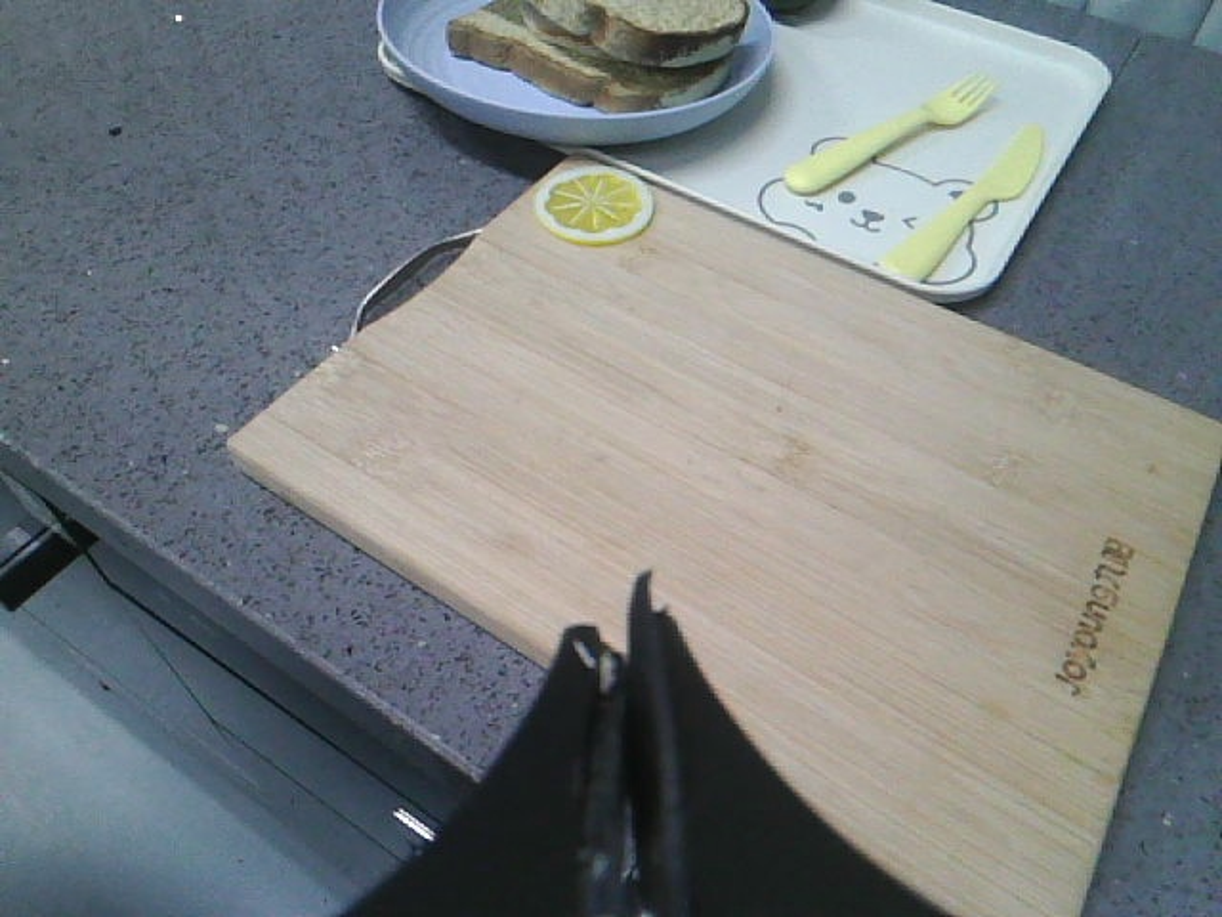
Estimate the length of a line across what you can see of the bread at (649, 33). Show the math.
Physical span ≈ 10.6 cm
Edge pixels: (545, 33), (741, 33)
Span in pixels = 741 - 545 = 196 px
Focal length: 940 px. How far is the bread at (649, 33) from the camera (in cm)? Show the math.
Distance = focal length × physical span / span in pixels = 940 × 10.6 / 196 = 50.8 cm
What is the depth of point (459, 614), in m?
0.34
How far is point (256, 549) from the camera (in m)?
0.35
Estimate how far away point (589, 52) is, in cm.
50.8
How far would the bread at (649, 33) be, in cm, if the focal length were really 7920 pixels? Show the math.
Distance = focal length × physical span / span in pixels = 7920 × 10.6 / 196 = 428.3 cm
